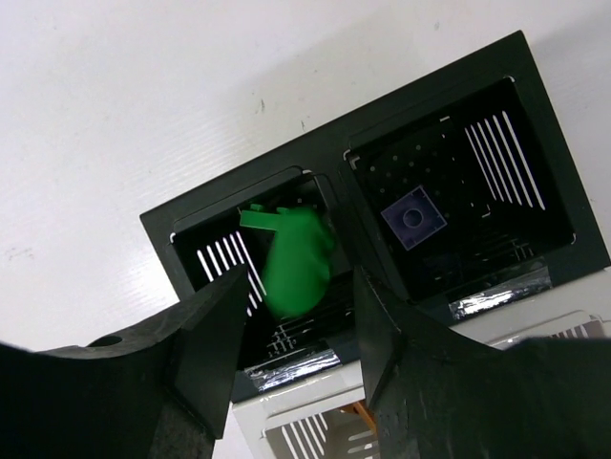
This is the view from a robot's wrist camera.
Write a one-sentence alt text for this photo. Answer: A robot gripper reaches over a two-compartment container holding a green object and a small bluish square one, on a white surface.
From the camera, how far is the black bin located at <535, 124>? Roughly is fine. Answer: 15 cm.
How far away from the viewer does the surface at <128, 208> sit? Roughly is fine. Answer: 32 cm.
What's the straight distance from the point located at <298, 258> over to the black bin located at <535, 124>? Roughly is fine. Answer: 13 cm.
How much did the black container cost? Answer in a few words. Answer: The photo can't show that.
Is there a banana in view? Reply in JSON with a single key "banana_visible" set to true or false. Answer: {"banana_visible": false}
